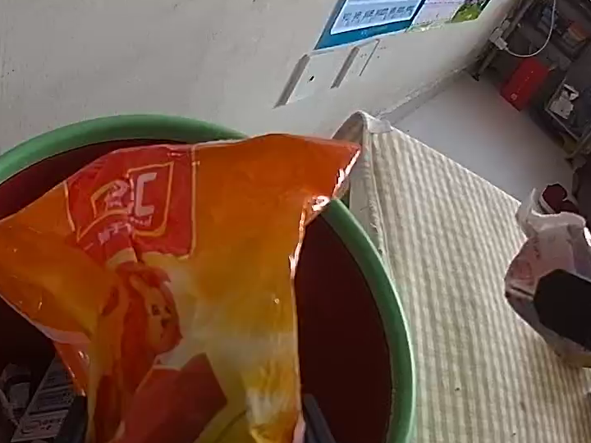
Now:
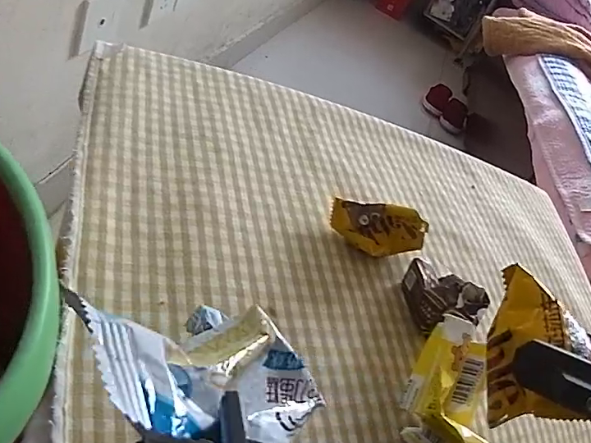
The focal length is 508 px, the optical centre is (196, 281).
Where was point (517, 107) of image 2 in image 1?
out of view
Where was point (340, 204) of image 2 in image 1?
hidden
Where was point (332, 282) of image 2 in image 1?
[555, 385]
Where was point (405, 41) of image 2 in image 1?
[525, 133]
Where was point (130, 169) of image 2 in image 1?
[419, 255]
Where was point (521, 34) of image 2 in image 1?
out of view
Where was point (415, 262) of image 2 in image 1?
out of view
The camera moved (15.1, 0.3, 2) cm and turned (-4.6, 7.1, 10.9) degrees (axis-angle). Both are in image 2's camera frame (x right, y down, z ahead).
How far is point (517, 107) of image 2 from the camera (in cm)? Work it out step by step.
In image 1: out of view, so can't triangulate
Depth ~ 117.4 cm
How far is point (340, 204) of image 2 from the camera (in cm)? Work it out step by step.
In image 1: hidden, so can't triangulate
Depth ~ 34.4 cm
